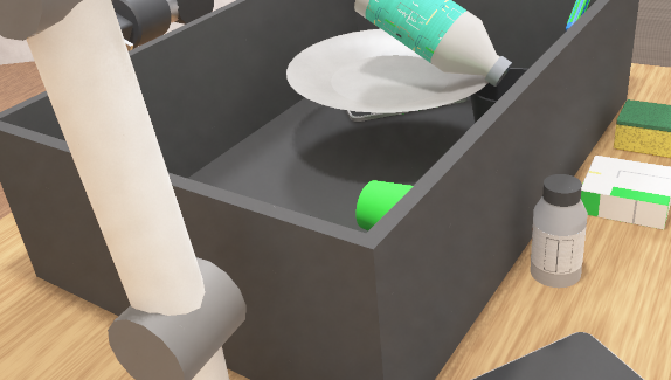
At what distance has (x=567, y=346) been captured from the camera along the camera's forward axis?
1.820 ft

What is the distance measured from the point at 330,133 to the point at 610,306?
1.359 ft

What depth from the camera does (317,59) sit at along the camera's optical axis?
0.862 meters

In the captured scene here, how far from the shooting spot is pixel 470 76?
2.612ft

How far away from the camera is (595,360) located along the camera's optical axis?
0.541 metres

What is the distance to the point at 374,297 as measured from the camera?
17.00 inches

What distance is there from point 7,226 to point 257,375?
396 millimetres

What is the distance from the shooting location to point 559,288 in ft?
2.046

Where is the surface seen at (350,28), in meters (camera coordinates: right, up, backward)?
(0.021, 0.238, -1.054)

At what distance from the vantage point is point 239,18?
2.776 feet

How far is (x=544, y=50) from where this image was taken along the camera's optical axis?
0.925 meters

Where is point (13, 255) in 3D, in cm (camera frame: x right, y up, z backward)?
(-33.4, -6.8, -73.9)

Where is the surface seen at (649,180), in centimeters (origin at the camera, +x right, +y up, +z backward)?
(30.3, 0.9, -70.0)

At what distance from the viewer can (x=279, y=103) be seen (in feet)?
3.126
